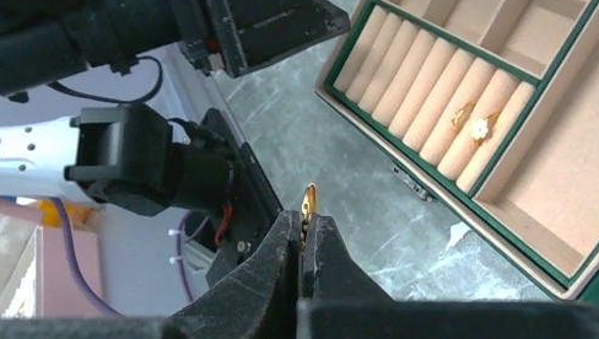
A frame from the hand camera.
How far is the surface at column 573, row 10 from me, looking through this camera, in m? 0.253 meters
Can you tell if the surface at column 14, row 186 is more than 1 meter away from the camera? True or false? false
Give the 3D distance separating the surface at column 573, row 10 and the surface at column 14, row 186. Measure in m. 0.431 meters
Quick one: depth of the surface at column 93, row 262, in m? 0.793 meters
Work out how much farther the surface at column 181, row 166 lies from the camera than the surface at column 300, row 7 does. Measure in m. 0.175 meters
Is the surface at column 155, row 35 nearer to the camera than the surface at column 415, row 215, or the other way round? the surface at column 155, row 35
In the actual world, the surface at column 155, row 35 is how far from the surface at column 415, row 215, in m? 0.202 meters
